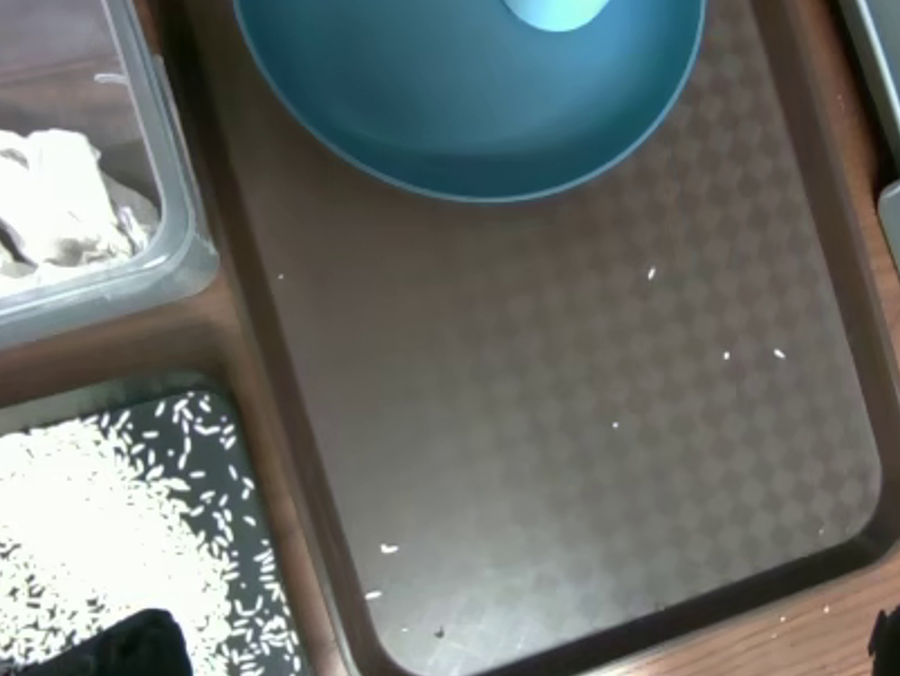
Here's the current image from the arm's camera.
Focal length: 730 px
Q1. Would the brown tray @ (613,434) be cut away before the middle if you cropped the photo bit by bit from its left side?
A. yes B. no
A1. B

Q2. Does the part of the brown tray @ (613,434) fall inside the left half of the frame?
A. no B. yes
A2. A

